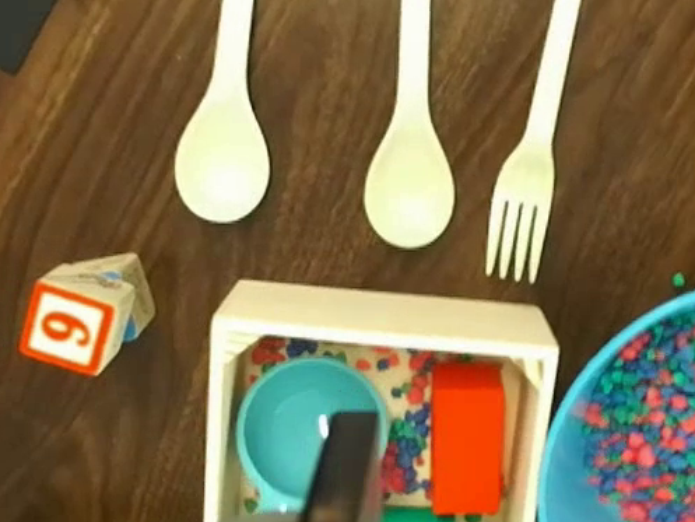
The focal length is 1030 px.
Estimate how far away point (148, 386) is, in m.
0.456
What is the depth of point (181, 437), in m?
0.463
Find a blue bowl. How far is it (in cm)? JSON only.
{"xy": [313, 386], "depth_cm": 43.5}
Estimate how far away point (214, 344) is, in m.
0.388
